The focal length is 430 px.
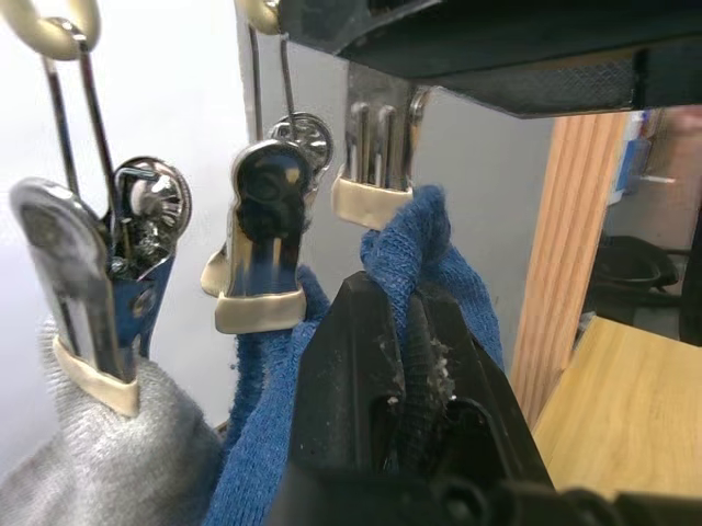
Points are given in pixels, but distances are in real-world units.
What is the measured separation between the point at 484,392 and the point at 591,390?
397mm

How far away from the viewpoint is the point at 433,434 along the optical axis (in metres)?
0.065

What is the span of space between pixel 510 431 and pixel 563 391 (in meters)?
0.389

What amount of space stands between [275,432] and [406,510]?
49 millimetres

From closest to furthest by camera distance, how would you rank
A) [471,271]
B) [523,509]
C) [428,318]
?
[523,509], [428,318], [471,271]

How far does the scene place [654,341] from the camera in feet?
1.418

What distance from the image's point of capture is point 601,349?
1.429 feet

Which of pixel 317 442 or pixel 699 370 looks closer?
pixel 317 442

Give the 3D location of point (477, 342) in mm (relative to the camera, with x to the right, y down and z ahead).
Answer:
(23, 15, 78)

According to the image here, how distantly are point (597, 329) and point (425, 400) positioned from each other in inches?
18.42

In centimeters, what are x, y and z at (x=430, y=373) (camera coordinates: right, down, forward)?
(1.3, 1.8, 6.9)

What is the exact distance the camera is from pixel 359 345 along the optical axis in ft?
0.225

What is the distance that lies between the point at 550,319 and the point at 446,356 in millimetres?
454

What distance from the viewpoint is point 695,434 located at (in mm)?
339

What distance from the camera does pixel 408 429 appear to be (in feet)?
0.222

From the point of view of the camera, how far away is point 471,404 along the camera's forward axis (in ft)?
0.207

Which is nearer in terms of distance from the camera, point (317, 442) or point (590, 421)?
point (317, 442)

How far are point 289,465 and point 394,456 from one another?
0.017 m

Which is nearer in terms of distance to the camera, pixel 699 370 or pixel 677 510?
pixel 677 510

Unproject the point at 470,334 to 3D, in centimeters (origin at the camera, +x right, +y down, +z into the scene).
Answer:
(2.1, 1.3, 7.5)

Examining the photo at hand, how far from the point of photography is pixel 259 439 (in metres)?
0.094

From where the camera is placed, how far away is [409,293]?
0.280 feet

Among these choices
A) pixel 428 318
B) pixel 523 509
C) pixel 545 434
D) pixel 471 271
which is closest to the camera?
pixel 523 509
